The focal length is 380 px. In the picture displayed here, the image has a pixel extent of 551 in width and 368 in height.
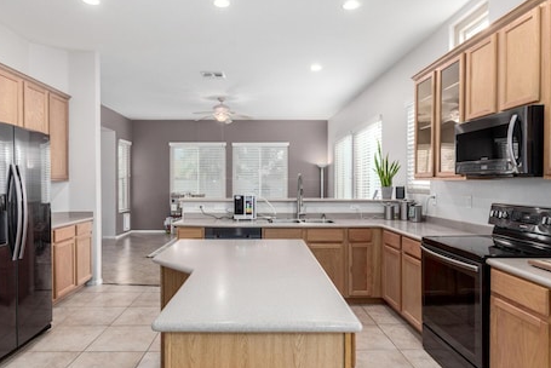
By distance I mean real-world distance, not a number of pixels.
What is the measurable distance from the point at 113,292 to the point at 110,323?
105cm

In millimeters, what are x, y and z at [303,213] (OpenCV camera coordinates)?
(341, 373, 4848)

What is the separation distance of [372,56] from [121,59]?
3.23 m

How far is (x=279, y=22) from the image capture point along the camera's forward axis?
3.86 m

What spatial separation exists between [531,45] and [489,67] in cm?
37

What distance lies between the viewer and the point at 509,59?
252 centimetres

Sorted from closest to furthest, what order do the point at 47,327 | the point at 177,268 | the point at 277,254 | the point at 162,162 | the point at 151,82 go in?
the point at 177,268, the point at 277,254, the point at 47,327, the point at 151,82, the point at 162,162

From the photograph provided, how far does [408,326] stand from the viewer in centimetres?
359

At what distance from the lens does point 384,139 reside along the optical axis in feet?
18.3

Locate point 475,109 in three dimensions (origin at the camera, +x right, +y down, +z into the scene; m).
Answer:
(1.45, -0.54, 2.87)

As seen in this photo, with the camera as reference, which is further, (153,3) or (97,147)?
(97,147)

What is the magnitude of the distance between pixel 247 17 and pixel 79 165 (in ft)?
9.22

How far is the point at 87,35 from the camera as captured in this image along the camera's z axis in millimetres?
4130

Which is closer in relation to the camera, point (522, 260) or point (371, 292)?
point (522, 260)

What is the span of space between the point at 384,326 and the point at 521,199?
5.31ft

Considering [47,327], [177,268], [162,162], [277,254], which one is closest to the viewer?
[177,268]

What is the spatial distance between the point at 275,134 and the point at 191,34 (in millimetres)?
5745

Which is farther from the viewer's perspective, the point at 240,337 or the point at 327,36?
the point at 327,36

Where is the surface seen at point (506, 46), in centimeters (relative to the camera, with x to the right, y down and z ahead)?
(148, -88, 255)

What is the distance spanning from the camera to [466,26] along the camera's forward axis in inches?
145

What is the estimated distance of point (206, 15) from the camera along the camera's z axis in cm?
365

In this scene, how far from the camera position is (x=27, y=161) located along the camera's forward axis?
2.91 meters

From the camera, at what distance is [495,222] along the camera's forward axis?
287 centimetres
